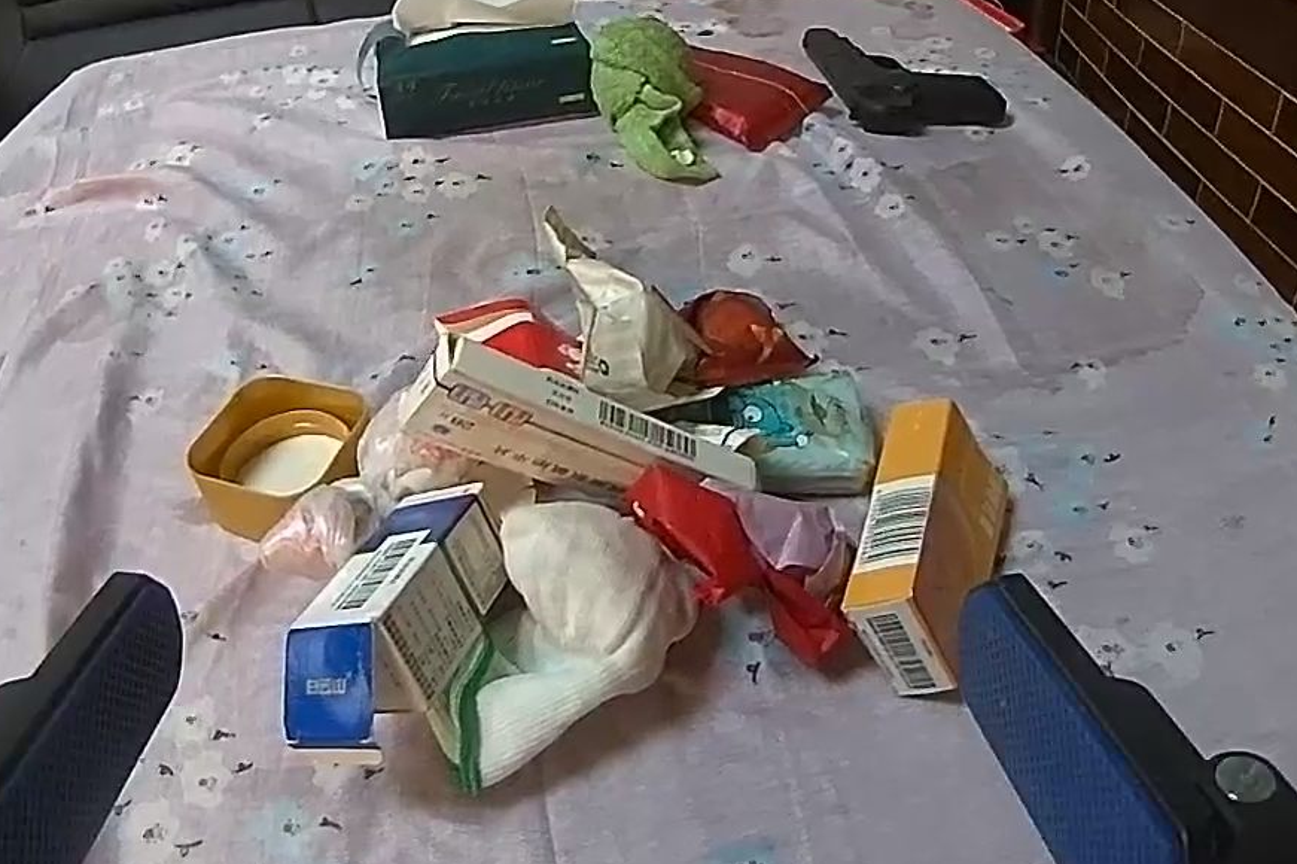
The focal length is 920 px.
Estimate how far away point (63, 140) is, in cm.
65.2
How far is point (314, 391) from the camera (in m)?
0.367
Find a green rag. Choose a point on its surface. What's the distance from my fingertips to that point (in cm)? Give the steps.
Where the fingertips would meet: pixel (569, 552), depth ≈ 13.1 cm
Green rag: pixel (647, 87), depth ≈ 56.3 cm
Ahead = object depth - fingertip depth = 56.3 - 13.1 = 43.2 cm
Right of the fingertips ≈ 4.8 cm
Down from the fingertips ≈ -17.7 cm
Straight-line distance = √(ahead² + right² + down²) = √(43.2² + 4.8² + (-17.7)²) = 46.9 cm
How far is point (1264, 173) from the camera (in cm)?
76.9
